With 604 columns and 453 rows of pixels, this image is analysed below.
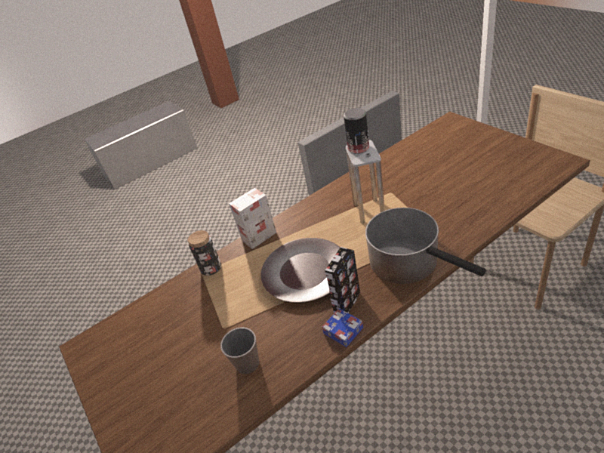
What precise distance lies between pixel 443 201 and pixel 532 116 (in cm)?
93.7

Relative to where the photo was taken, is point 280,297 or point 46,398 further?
point 46,398

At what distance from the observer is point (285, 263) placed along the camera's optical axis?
1472 millimetres

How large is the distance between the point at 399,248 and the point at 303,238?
0.995 feet

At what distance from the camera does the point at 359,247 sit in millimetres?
1476

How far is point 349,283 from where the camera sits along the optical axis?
4.103 ft

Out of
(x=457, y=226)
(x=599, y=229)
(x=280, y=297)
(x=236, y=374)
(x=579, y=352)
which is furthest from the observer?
(x=599, y=229)

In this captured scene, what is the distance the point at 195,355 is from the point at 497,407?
1.31 meters

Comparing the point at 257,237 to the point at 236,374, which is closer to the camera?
the point at 236,374

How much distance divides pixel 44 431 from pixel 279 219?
1574mm

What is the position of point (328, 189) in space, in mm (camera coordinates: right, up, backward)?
(97, 136, -1736)

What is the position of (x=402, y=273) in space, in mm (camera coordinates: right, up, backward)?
(276, -129, -1307)

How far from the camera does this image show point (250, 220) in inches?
59.07

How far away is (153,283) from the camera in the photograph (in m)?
2.83

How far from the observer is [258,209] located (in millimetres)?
1505

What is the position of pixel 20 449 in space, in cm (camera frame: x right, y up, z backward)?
(-127.3, -100.7, -215.6)

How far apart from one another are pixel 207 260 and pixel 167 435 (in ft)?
1.68

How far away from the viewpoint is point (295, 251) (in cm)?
150.2

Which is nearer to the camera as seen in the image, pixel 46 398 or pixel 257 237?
pixel 257 237

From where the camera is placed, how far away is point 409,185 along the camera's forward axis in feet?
5.48

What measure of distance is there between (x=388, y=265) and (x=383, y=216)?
0.579 ft

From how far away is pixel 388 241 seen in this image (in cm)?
146.8

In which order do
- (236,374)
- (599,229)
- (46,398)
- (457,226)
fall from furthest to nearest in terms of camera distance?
(599,229) → (46,398) → (457,226) → (236,374)
